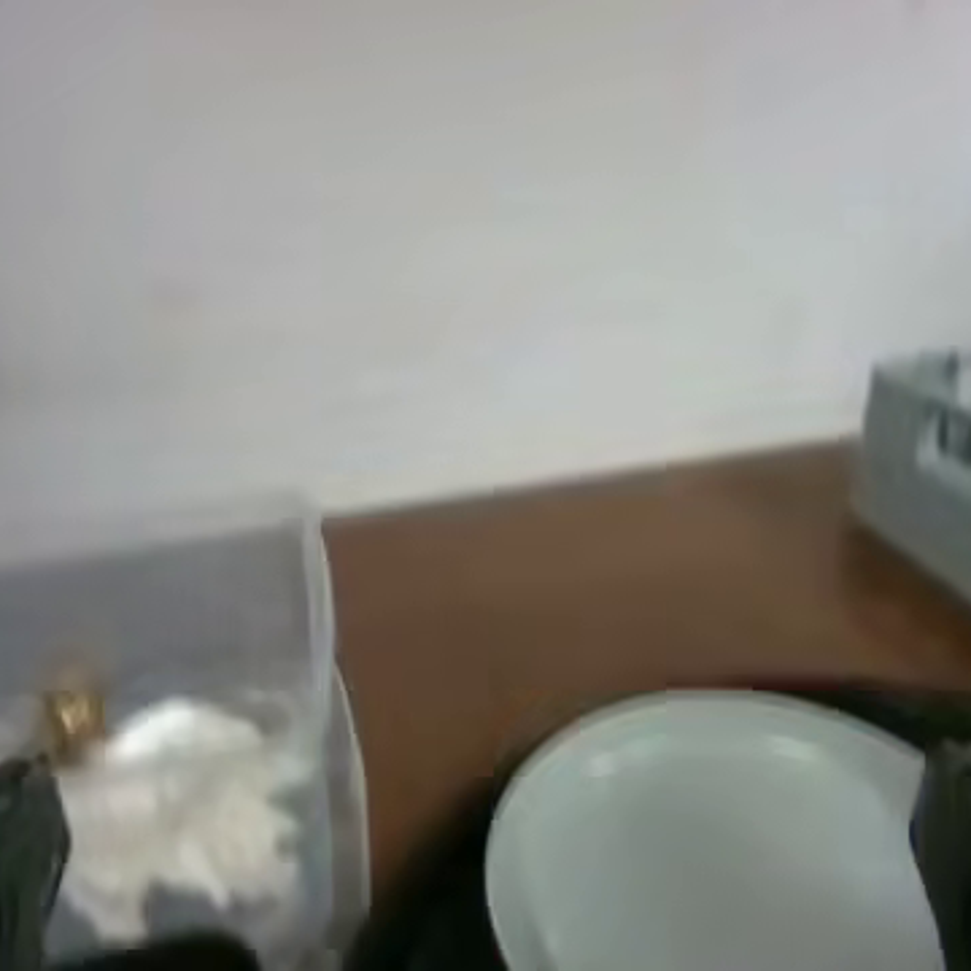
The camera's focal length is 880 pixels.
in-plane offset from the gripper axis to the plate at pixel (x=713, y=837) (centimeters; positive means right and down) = [8.5, 20.0]
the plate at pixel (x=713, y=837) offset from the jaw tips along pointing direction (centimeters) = 17.5
